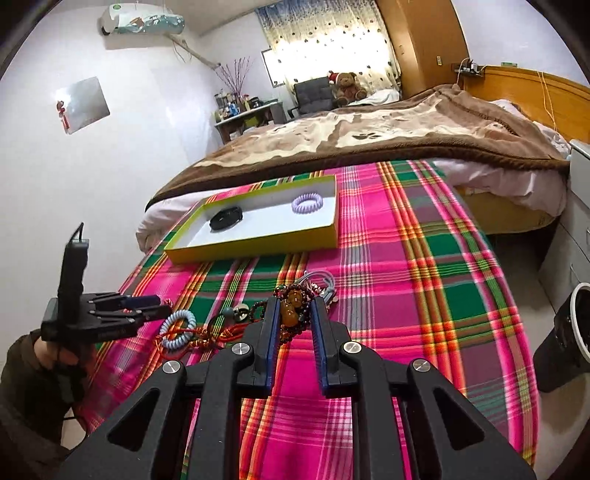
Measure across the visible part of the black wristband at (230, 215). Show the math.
Physical size ≈ 6.5 cm
Endpoints: (209, 224), (242, 211)
Size in pixels = √((242 - 209)² + (224 - 211)²) = 35 px
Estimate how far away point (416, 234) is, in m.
0.242
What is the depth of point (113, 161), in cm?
113.1
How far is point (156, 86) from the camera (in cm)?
140.6
